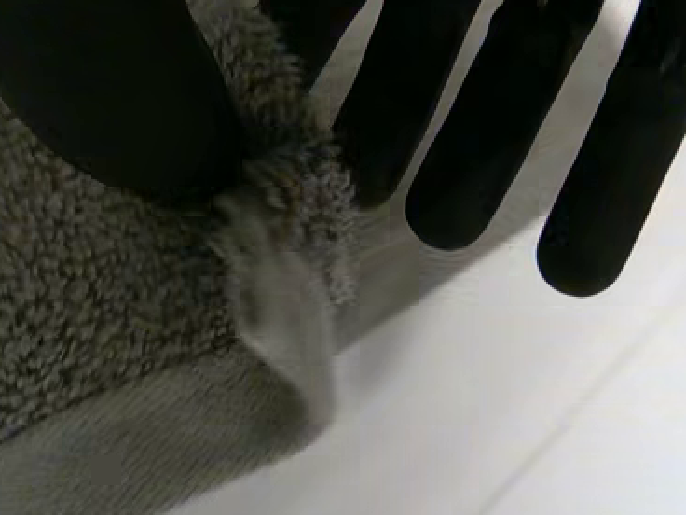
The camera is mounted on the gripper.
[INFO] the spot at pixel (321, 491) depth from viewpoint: 177 mm.
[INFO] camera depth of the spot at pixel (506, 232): 239 mm.
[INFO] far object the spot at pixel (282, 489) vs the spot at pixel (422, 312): The spot at pixel (422, 312).
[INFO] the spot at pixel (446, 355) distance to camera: 211 mm.
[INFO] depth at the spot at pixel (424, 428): 200 mm.
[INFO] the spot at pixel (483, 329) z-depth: 223 mm.
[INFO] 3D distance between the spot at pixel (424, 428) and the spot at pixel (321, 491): 37 mm.
